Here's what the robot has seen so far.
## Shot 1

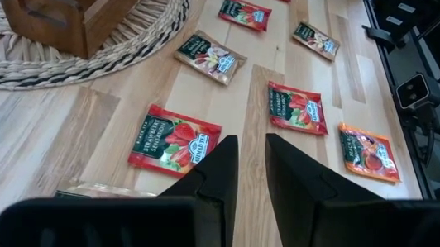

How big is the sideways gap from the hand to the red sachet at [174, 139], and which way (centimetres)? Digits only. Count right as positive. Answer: -6.3
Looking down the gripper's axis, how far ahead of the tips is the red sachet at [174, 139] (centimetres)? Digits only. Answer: 13.3
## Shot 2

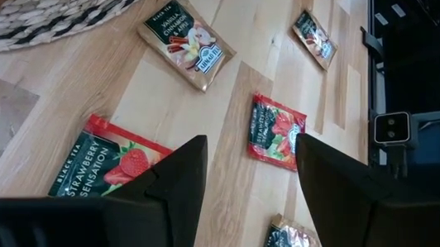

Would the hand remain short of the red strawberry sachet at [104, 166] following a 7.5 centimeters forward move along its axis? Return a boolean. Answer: False
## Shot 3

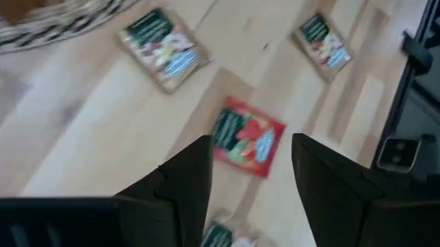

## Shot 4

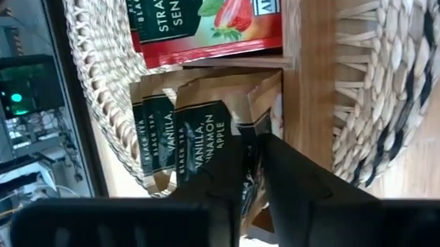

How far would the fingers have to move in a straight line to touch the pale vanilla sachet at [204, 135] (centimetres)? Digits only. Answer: 2.3
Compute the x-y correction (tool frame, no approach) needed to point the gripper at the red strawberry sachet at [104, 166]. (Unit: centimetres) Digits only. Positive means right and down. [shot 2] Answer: (-9.1, 4.4)
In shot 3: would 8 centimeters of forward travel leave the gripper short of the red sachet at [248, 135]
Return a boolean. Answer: True
